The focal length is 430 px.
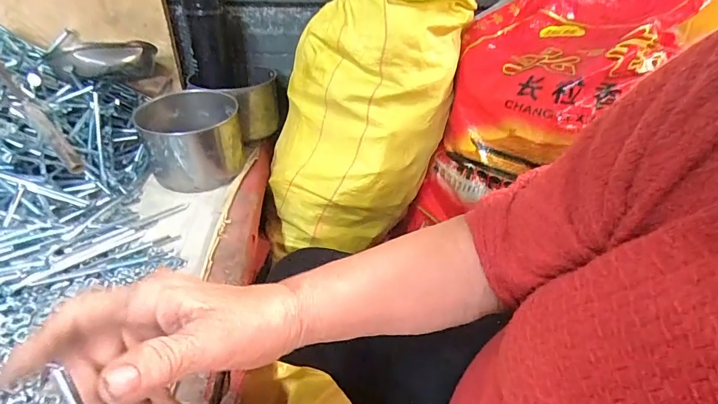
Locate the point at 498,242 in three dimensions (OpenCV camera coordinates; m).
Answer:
(0.107, 0.031, 0.326)

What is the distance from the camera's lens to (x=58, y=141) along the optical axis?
484 millimetres

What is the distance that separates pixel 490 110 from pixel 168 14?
494mm

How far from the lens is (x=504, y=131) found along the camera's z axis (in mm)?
569

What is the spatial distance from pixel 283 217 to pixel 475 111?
32.1 cm

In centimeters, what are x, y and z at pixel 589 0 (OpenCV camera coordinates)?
(35.2, -30.8, 65.2)

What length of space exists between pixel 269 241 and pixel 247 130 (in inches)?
7.00

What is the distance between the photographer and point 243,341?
23.7cm

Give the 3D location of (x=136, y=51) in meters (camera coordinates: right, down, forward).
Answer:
(-0.305, -0.205, 0.583)

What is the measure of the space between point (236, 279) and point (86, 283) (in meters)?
0.14

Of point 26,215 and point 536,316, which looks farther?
point 26,215

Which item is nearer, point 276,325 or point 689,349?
point 689,349

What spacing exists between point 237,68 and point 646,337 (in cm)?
63.9

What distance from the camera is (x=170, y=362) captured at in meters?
0.21

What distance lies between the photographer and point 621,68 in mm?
500

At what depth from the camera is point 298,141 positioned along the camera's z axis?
2.064ft

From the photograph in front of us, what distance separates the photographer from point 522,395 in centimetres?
23.2

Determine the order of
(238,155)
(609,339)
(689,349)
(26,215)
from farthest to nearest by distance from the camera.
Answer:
1. (238,155)
2. (26,215)
3. (609,339)
4. (689,349)

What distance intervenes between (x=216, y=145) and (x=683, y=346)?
526 mm

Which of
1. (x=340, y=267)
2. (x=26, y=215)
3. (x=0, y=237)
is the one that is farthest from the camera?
(x=26, y=215)

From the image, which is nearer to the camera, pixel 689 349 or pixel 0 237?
pixel 689 349

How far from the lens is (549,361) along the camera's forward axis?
0.729ft

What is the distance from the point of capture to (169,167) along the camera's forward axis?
58.3cm
